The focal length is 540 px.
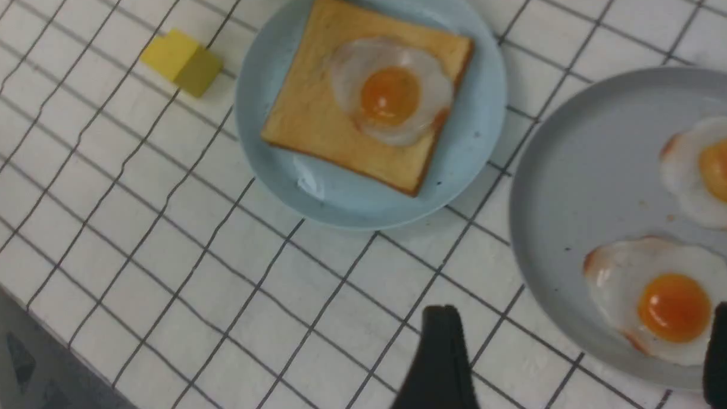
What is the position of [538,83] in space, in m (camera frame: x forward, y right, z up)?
(0.358, 0.115, 0.080)

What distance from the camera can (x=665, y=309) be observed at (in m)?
0.301

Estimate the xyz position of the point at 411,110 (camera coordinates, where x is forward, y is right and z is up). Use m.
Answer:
(0.351, 0.031, 0.061)

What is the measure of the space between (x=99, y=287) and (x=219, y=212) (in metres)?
0.107

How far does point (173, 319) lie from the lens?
0.383m

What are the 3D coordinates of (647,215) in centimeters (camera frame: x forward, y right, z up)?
(32.3, 17.0, -0.7)

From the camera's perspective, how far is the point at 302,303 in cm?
36.3

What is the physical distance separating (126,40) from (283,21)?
0.143m

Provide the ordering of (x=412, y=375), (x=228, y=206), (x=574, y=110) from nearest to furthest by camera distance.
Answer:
(x=412, y=375)
(x=574, y=110)
(x=228, y=206)

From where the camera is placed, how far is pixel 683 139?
0.324 m

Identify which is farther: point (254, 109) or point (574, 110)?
point (254, 109)

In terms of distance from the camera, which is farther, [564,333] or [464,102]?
[464,102]

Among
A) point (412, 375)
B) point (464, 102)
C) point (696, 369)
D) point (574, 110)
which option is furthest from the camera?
point (464, 102)

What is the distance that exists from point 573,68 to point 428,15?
0.106 meters

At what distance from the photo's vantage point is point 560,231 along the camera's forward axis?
33.2 centimetres

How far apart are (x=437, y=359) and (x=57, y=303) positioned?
0.405 m

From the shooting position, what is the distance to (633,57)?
0.347 metres

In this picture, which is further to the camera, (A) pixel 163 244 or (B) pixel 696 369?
(A) pixel 163 244

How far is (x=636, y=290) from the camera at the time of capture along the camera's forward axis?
31.1cm

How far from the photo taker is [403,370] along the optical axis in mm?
339

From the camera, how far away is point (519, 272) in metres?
0.318

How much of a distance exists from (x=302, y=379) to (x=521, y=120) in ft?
0.730

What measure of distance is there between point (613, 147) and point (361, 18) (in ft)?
0.614
